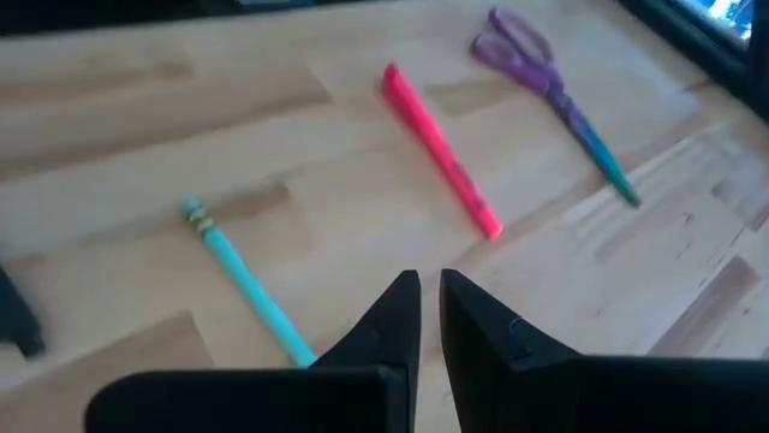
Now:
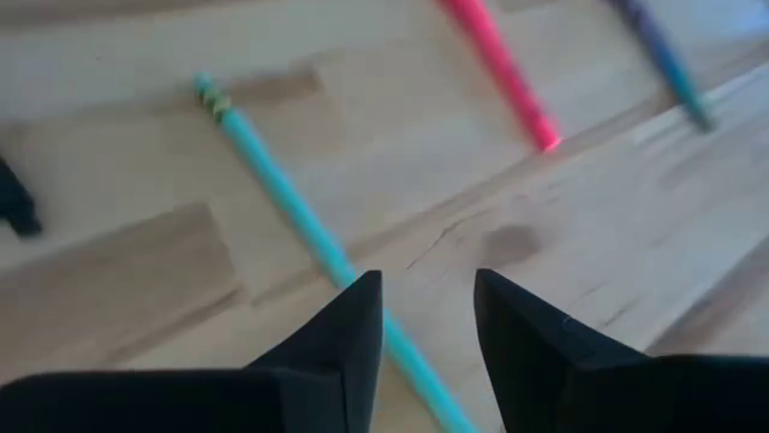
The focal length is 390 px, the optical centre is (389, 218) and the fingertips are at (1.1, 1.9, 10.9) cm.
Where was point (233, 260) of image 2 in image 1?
[213, 362]
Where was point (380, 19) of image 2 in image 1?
[342, 134]
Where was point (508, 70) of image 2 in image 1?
[454, 168]
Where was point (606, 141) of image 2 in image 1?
[544, 223]
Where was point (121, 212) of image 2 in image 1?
[115, 326]
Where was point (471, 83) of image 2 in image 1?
[422, 183]
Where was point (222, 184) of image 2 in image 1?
[204, 294]
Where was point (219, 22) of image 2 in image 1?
[204, 150]
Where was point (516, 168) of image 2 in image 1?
[463, 257]
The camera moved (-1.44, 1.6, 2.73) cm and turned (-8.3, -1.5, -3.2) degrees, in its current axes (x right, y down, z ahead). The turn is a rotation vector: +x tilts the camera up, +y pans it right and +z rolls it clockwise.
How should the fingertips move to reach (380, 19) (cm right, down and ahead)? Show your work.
Match in image 1: (342, 134)
Lens distortion: small
Without the rotation = (342, 134) rotated by (8.3, 1.5, 3.2) degrees = (357, 71)
Shift in y = 71 - 19 = 52 px
Pixels from centre = 71 - 218 = -147 px
Depth = (focal length * move down - pixels from centre * move ahead) / shift = (390 * 1.6 - (-147) * 2.73) / 52 = (624 - (-401.31)) / 52 = 1025.31 / 52 = 19.7 cm
Right of the camera = (x - centre x) * depth / focal length = (380 - 389) * 19.7 / 390 = -0.5 cm
Down from the camera = (y - centre y) * depth / focal length = (19 - 218) * 19.7 / 390 = -10.1 cm
From the fingertips = (right, down, depth) - fingertips = (-0.5, -10.1, 19.7) - (1.1, 1.9, 10.9) = (-1.6, -12.0, 8.8) cm
Between the fingers? no
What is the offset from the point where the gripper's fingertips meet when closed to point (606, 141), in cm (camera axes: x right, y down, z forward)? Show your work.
Match in image 1: (544, 223)
Lens distortion: small
Without the rotation = (544, 223) rotated by (8.3, 1.5, 3.2) degrees = (558, 175)
Shift in x = 558 - 606 = -48 px
Pixels from centre = 558 - 389 = 169 px
Depth = (focal length * move right - pixels from centre * move ahead) / shift = (390 * (-1.44) - 169 * 2.73) / (-48) = (-561.6 - 461.37) / (-48) = -1022.97 / (-48) = 21.3 cm
Right of the camera = (x - centre x) * depth / focal length = (606 - 389) * 21.3 / 390 = 11.9 cm
Down from the camera = (y - centre y) * depth / focal length = (141 - 218) * 21.3 / 390 = -4.2 cm
From the fingertips = (right, down, depth) - fingertips = (11.9, -4.2, 21.3) - (1.1, 1.9, 10.9) = (10.8, -6.1, 10.4) cm
Between the fingers? no
